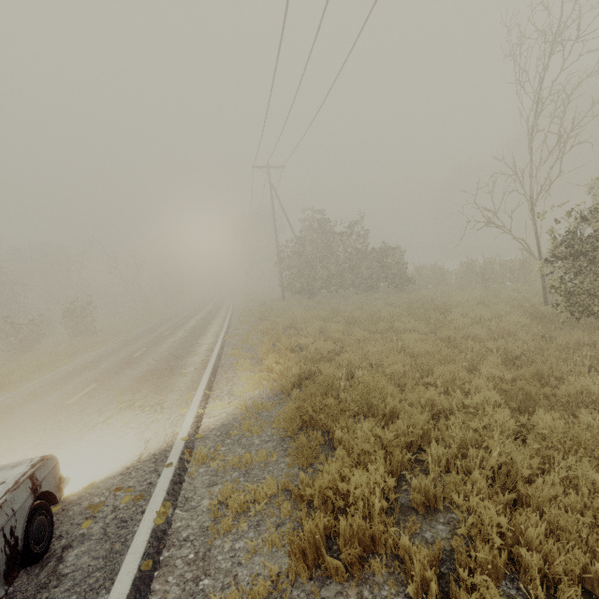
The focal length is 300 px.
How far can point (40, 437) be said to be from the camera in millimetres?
6234

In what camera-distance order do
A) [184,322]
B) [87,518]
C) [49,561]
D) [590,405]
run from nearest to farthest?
[49,561] < [87,518] < [590,405] < [184,322]

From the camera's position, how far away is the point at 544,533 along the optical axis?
263 cm

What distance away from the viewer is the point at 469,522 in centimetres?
264

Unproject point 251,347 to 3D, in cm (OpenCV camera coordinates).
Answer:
(-195, 195, 1211)

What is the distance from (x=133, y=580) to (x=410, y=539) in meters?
2.72

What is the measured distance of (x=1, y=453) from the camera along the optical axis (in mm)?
5797

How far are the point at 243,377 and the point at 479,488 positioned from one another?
6.31 metres

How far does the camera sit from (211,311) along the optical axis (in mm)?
28297

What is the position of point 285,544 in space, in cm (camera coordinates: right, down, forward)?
(-14, 257, 314)

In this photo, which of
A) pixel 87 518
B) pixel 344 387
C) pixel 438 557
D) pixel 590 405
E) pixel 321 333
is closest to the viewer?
pixel 438 557

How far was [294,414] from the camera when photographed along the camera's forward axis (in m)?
5.25

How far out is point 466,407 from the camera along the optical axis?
16.0 ft

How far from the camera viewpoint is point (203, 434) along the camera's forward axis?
5.65 meters

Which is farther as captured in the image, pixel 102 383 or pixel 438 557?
pixel 102 383

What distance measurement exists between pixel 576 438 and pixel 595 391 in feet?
5.08

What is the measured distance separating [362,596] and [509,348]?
573cm

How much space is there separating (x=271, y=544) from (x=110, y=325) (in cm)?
3369

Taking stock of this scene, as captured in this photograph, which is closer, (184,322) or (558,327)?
(558,327)

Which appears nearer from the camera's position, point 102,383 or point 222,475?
point 222,475

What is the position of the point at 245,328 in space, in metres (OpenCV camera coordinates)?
(-3.01, 1.65, 16.75)

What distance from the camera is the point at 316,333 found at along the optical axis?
1180 centimetres
